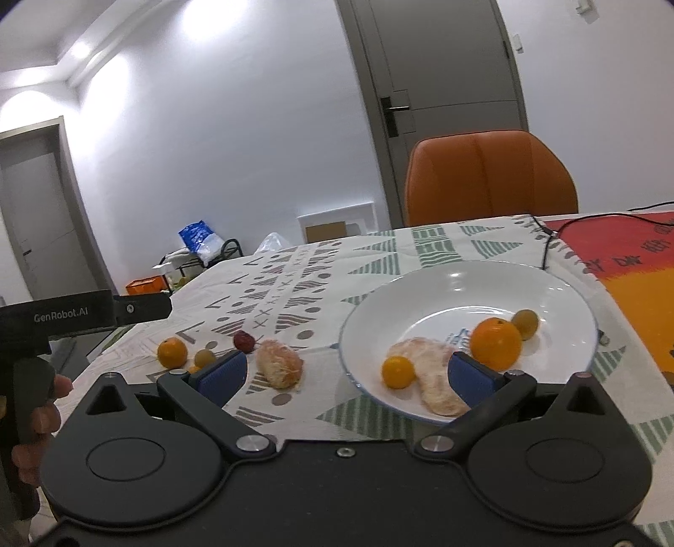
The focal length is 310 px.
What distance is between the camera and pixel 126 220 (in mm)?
2074

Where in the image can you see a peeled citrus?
(429, 370)

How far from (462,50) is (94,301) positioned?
72.06 inches

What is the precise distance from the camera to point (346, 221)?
1.785 metres

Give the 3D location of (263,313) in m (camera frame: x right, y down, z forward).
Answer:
(-0.102, 0.043, 0.379)

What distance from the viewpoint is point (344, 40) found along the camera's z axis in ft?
4.418

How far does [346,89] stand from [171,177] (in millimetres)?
1307

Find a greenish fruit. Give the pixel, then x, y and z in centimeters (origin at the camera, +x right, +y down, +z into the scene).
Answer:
[525, 322], at (14.4, 3.6, 22.1)

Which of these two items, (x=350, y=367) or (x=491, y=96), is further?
(x=491, y=96)

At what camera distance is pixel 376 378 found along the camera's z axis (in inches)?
8.67

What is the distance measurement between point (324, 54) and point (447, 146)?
3.811 feet

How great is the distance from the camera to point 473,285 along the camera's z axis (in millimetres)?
294

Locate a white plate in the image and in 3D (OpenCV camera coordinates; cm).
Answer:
(462, 269), at (11.8, -0.9, 30.4)

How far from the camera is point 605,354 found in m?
0.184

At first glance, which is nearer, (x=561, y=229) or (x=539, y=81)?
(x=561, y=229)

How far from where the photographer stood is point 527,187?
2.308 feet

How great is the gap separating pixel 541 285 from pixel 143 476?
0.299 m

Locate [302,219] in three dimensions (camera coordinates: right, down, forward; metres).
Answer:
(-0.257, -0.348, 1.816)

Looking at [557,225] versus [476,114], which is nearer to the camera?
[557,225]

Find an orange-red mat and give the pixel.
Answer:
[636, 272]

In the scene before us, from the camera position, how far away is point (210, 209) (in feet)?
6.313
